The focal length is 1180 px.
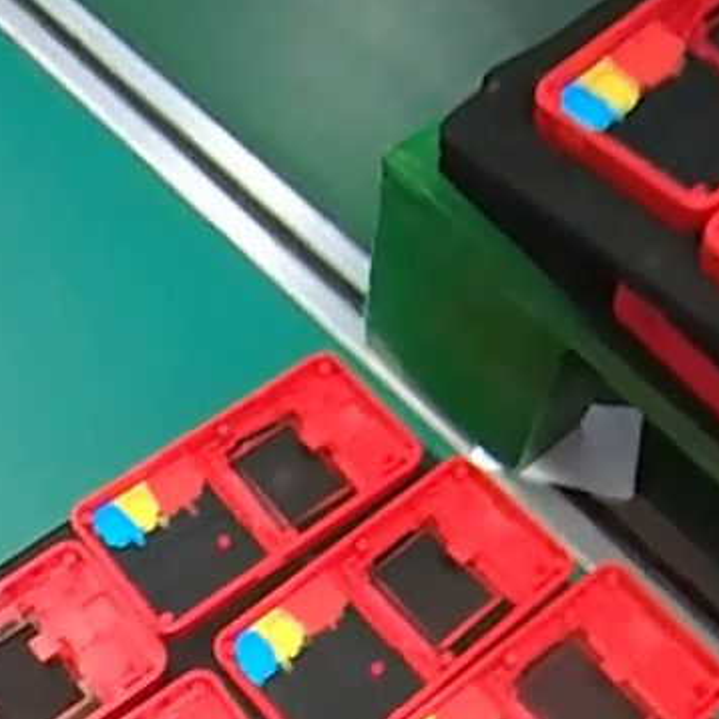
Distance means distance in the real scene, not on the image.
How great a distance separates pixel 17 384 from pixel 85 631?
85.3 centimetres

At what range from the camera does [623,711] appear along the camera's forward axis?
1.349 feet

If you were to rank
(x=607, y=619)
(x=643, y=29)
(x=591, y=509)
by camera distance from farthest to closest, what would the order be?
1. (x=591, y=509)
2. (x=607, y=619)
3. (x=643, y=29)

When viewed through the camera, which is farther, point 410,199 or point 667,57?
point 410,199

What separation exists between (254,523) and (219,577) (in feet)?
0.111

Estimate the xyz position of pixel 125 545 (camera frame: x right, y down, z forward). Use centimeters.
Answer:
(-8.5, 6.8, 42.2)

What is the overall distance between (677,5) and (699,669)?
0.218m

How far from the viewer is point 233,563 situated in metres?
0.415

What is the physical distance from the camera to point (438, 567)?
436 millimetres

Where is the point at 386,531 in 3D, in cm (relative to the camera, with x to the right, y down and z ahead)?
(1.0, 6.3, 43.1)

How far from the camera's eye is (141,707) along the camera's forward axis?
378mm

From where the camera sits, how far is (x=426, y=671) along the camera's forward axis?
403mm

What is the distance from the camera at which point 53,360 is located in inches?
46.85

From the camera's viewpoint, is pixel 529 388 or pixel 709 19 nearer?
pixel 709 19

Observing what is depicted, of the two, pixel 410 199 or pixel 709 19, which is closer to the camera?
pixel 709 19

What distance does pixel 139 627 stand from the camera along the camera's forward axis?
1.315 feet

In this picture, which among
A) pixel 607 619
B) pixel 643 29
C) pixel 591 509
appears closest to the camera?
pixel 643 29

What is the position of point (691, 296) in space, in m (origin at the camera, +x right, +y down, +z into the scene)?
(0.091, -0.017, 0.333)

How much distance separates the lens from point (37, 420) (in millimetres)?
1241

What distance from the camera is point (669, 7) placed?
1.219 ft

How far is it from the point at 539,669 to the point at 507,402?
96 millimetres

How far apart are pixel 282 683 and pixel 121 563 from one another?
0.075 m

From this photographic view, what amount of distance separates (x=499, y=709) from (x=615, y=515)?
110 millimetres
